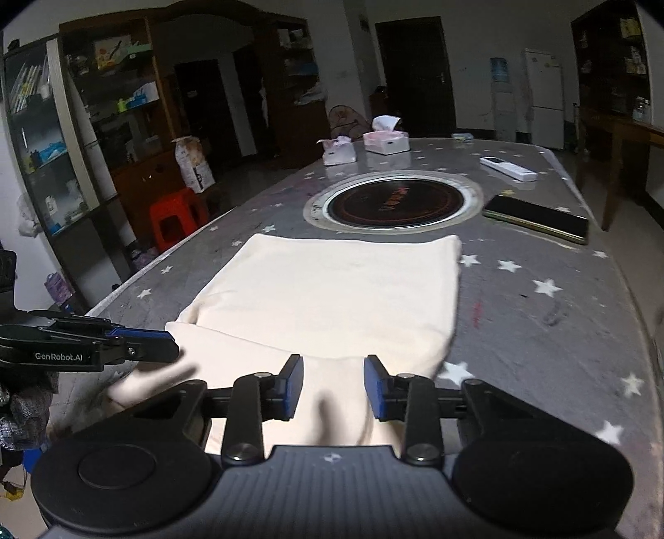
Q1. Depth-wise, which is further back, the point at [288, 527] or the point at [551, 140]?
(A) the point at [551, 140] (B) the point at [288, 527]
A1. A

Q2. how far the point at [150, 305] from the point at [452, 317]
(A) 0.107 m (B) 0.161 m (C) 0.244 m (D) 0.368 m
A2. D

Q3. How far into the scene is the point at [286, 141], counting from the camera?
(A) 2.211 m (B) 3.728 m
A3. B

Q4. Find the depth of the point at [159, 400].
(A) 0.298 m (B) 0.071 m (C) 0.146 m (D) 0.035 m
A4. B

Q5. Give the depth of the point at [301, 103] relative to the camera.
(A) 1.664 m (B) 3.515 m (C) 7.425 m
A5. B

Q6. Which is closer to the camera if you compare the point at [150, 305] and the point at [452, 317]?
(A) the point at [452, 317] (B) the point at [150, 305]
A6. A

